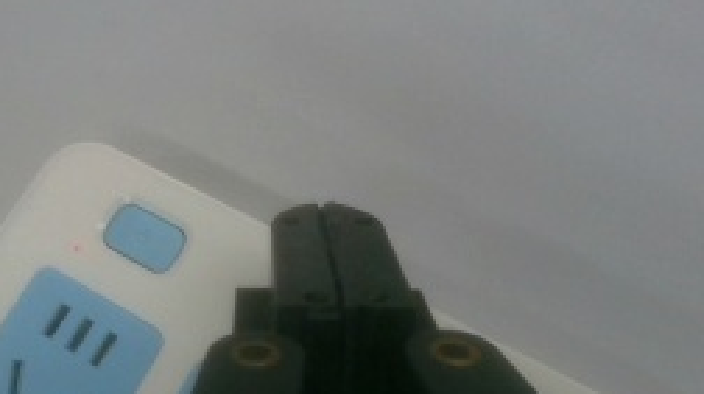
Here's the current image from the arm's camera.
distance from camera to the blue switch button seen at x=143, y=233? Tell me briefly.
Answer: In camera coordinates, the blue switch button seen at x=143, y=233 has a depth of 13.6cm.
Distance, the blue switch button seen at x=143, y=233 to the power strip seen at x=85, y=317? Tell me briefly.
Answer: Straight-line distance, the blue switch button seen at x=143, y=233 to the power strip seen at x=85, y=317: 2.2cm.
